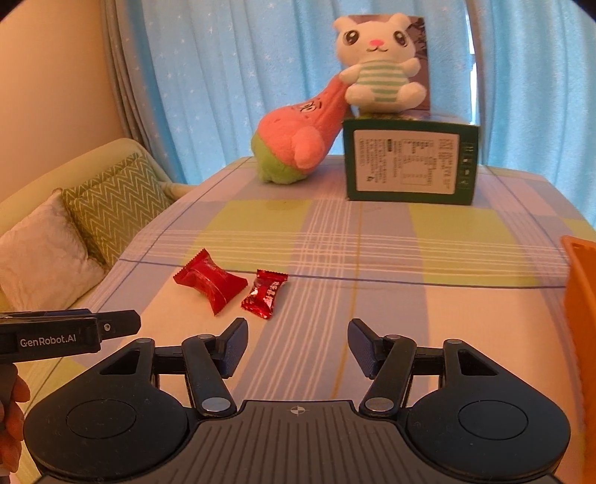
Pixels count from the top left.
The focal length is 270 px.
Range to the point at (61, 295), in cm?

About 75.9cm

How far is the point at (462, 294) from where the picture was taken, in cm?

About 24.4cm

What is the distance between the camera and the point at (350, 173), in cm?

About 39.7cm

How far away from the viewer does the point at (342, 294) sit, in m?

About 0.270m

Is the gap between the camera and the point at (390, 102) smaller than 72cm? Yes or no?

Yes

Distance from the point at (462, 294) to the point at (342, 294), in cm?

About 12.4cm

